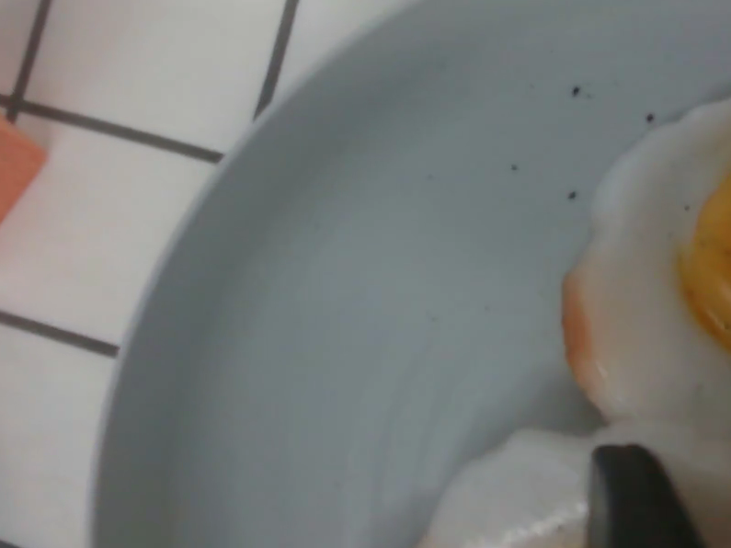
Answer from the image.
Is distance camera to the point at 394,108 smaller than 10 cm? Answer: No.
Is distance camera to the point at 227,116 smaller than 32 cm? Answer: Yes.
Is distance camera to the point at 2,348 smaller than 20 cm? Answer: Yes.
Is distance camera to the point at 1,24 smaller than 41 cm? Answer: Yes.
